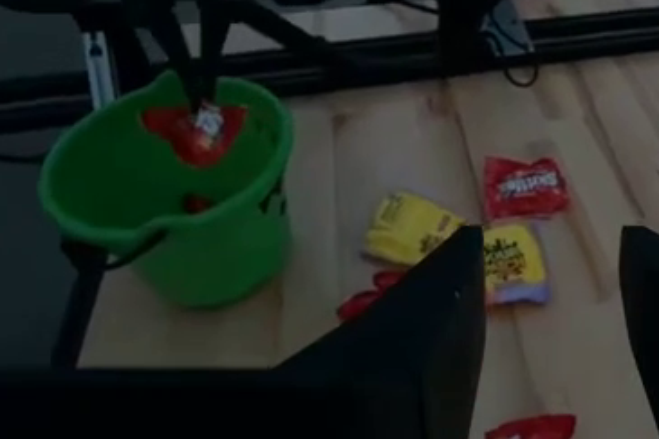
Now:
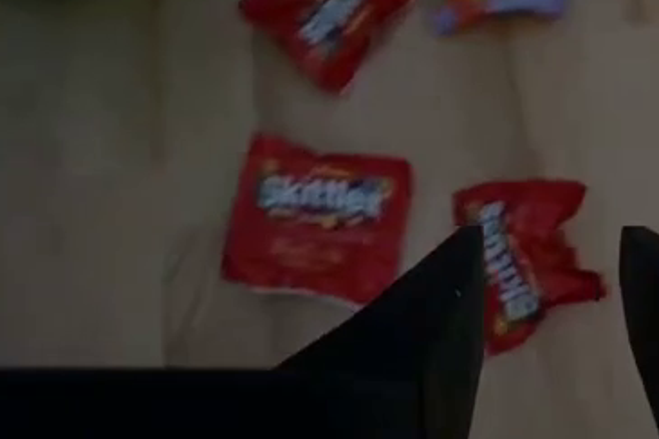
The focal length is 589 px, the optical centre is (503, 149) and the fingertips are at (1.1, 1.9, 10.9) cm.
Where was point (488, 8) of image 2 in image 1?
[500, 299]
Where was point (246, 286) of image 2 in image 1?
out of view
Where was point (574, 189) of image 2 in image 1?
[568, 420]
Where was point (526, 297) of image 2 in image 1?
out of view
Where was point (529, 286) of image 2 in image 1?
out of view
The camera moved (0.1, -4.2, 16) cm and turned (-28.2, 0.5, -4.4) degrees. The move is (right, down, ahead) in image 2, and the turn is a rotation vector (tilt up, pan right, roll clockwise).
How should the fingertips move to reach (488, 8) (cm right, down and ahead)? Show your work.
Match in image 1: (500, 299)
Lens distortion: small
Without the rotation = (500, 299) rotated by (28.2, -0.5, 4.4) degrees = (495, 3)
Disparity in x = 495 − 488 = 7 px, too small to triangulate
Estimated depth ≈ 31.2 cm
Right of the camera = (x − centre x) × depth / focal length = (488 − 503) × 31.2 / 589 = -0.8 cm
Down from the camera = (y − centre y) × depth / focal length = (8 − 149) × 31.2 / 589 = -7.5 cm
Offset = (right, down, depth) − fingertips = (-0.8, -7.5, 31.2) − (1.1, 1.9, 10.9) = (-1.9, -9.4, 20.3) cm
Between the fingers? no
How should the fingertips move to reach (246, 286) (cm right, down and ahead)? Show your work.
Match in image 1: out of view, so can't triangulate
Estimated depth ≈ 26.9 cm
Right of the camera = (x − centre x) × depth / focal length = (246 − 503) × 26.9 / 589 = -11.7 cm
Down from the camera = (y − centre y) × depth / focal length = (286 − 149) × 26.9 / 589 = 6.3 cm
Offset = (right, down, depth) − fingertips = (-11.7, 6.3, 26.9) − (1.1, 1.9, 10.9) = (-12.8, 4.4, 16.0) cm
Between the fingers? no
